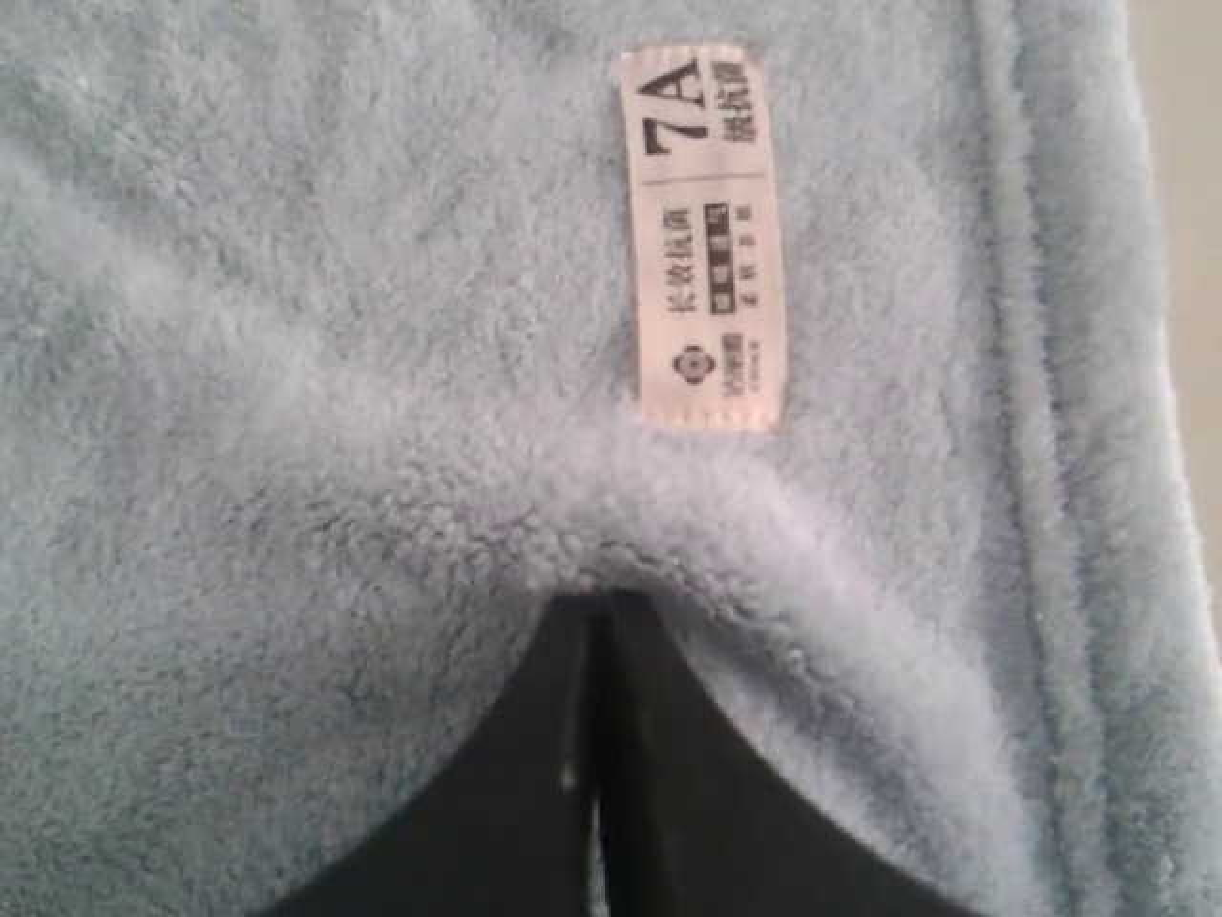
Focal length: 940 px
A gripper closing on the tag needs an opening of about 19 millimetres.
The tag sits 119 millimetres from the camera.
